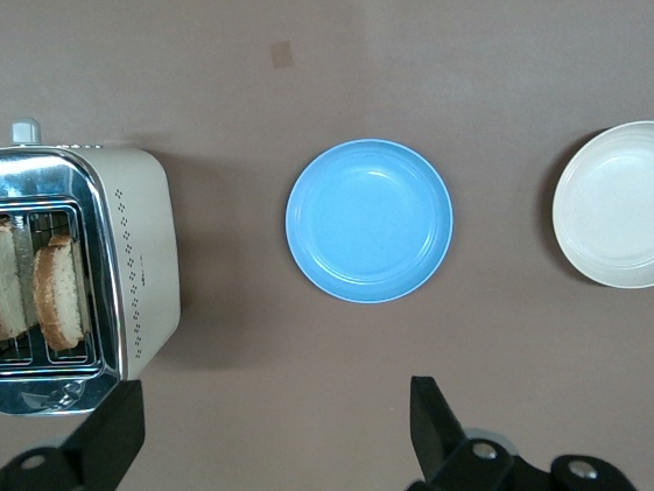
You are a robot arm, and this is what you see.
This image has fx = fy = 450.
Question: How close are the fingertips to the toaster at pixel x=103, y=196, distance-wise in millimeters? Roughly is fine. Number only.
Answer: 297

Question: How far from the camera would you say the blue plate at pixel x=370, y=205 is in millimeters? Roughly is fine. Number only.
Answer: 552

Question: does the gripper need to shift left to line up with the blue plate at pixel x=370, y=205
(yes/no)
Answer: no

